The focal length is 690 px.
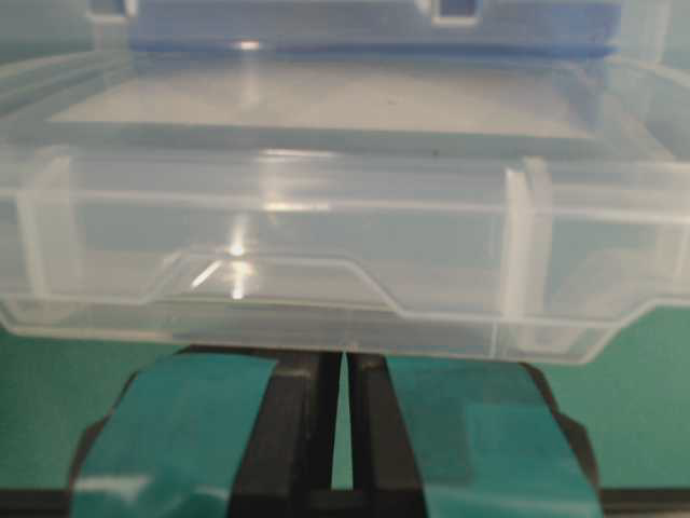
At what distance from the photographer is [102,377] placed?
1.009ft

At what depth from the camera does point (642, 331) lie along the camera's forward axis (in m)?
0.270

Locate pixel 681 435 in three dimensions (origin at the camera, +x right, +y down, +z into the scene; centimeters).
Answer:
(14.4, 7.5, 28.2)

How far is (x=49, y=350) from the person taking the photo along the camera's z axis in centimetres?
30.6

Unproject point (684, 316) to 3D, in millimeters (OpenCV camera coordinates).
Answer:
(136, 24, 265)

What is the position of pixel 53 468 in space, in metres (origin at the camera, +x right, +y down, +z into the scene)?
(-0.135, 0.103, 0.329)

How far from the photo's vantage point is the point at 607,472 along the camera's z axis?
0.294m

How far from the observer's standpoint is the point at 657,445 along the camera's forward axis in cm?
28.5

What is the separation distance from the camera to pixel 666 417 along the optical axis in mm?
280

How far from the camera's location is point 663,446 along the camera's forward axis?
0.285 metres

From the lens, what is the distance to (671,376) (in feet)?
0.899

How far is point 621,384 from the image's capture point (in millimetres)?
278
